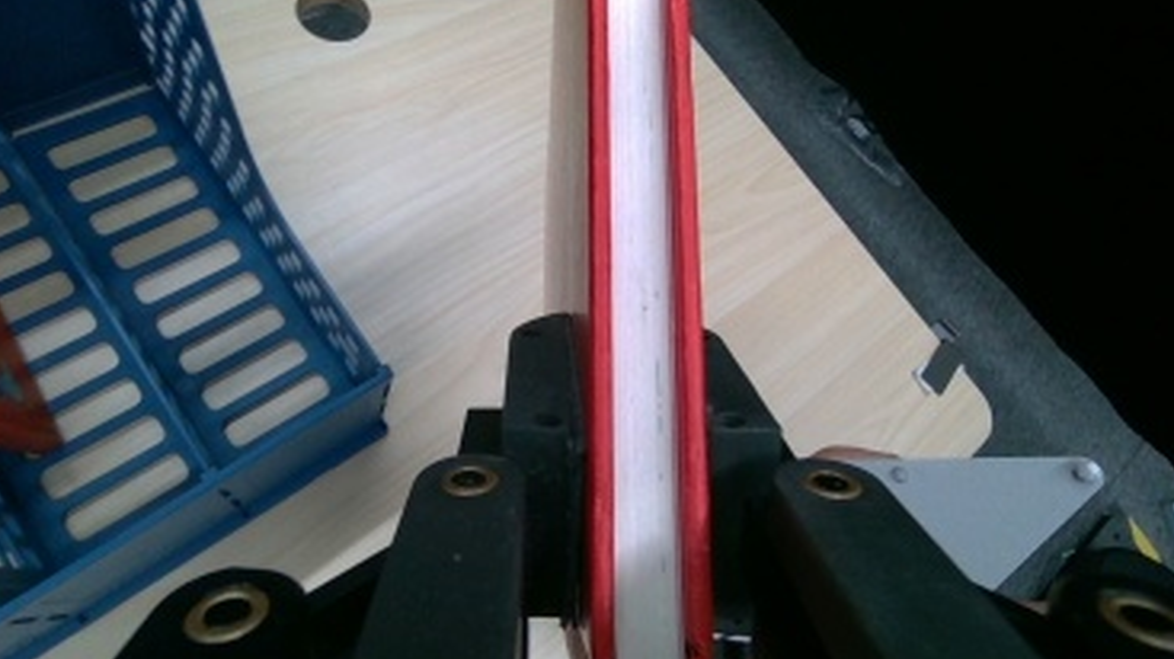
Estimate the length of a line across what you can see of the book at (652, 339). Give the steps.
Physical span ~ 1.5 cm
Opposite edges: (581, 342), (703, 338)
Span in the image = sqrt((703 - 581)**2 + (342 - 338)**2) = 122 px
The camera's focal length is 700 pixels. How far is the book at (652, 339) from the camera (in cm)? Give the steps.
Distance = focal length * physical span / span in the image = 700 * 1.5 / 122 = 8.6 cm
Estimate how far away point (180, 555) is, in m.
0.338
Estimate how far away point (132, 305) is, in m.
0.373
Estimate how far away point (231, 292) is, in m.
0.394
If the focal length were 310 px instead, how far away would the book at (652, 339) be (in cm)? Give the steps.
Distance = focal length * physical span / span in the image = 310 * 1.5 / 122 = 3.8 cm
